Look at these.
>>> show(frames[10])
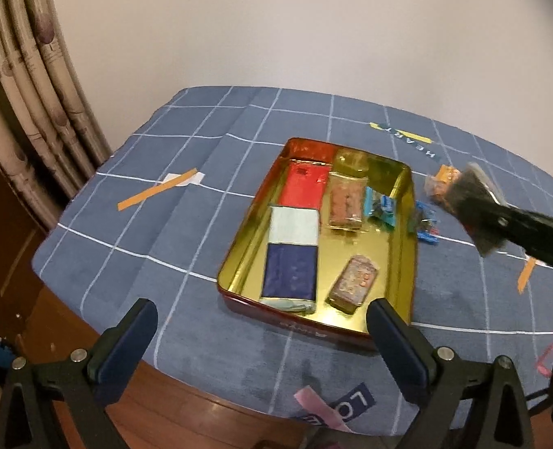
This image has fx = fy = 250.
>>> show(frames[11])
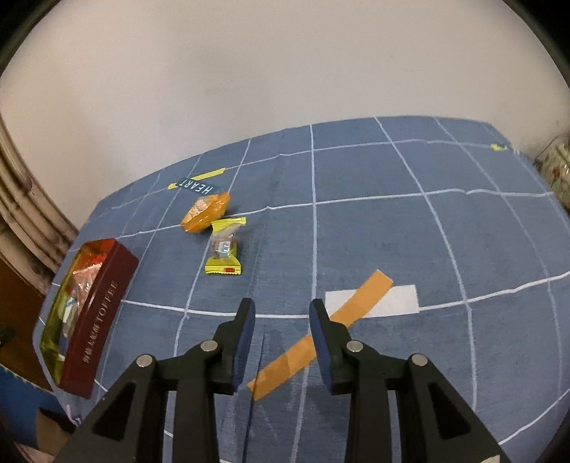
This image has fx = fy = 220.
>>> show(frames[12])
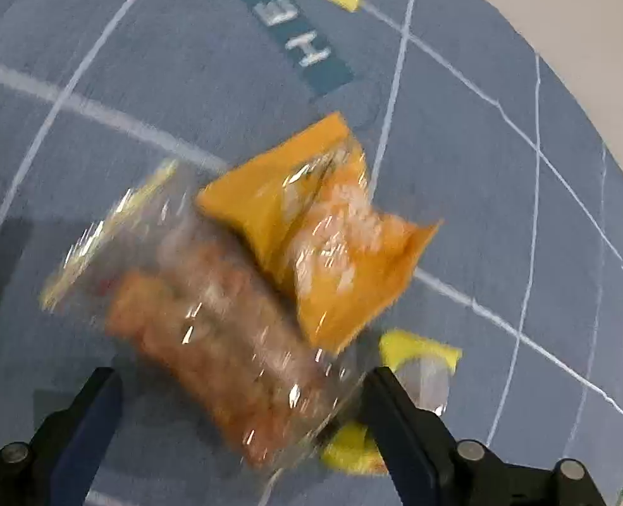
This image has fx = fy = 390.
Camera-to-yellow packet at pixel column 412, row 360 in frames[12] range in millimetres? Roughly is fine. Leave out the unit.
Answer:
139
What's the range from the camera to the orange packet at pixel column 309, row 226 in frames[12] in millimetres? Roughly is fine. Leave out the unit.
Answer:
119
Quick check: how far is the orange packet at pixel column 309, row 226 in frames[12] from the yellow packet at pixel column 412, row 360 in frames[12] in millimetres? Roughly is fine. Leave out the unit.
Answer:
64
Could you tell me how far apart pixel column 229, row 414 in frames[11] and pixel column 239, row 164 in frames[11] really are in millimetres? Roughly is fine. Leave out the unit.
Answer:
352
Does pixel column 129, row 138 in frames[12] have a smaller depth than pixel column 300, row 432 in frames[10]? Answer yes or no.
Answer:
Yes.
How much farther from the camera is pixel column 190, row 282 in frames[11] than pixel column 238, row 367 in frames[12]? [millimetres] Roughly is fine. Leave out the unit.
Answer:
111
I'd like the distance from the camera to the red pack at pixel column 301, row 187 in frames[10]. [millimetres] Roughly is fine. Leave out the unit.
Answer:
323
